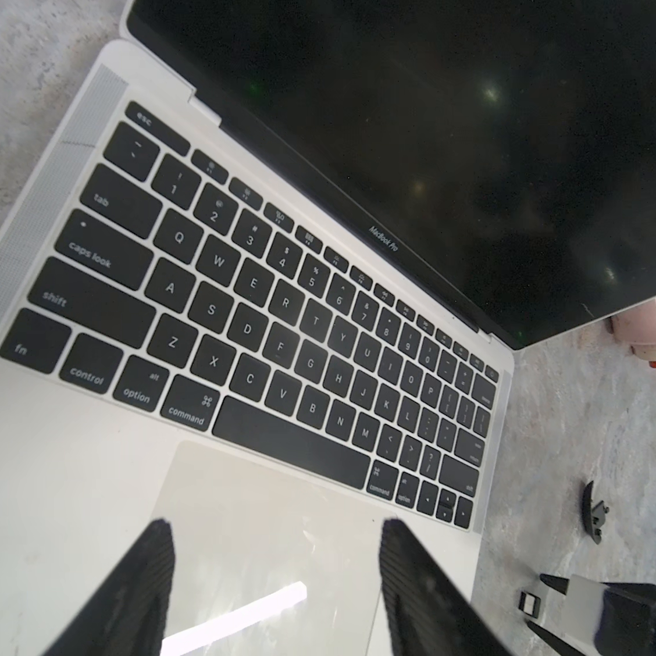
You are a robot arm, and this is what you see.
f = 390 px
is the wireless mouse receiver at (528,605) on the gripper's right side
Answer yes or no. Answer: yes
Along the gripper's pointing direction, how far is the fingertip plane from the wireless mouse receiver at (528,605)? Tell me briefly. Answer: 10.2cm ahead.
Tell me whether the wireless mouse receiver at (528,605) is above or below the gripper axis in the wrist view, and how far. Tell me briefly. Answer: 21.9cm down.
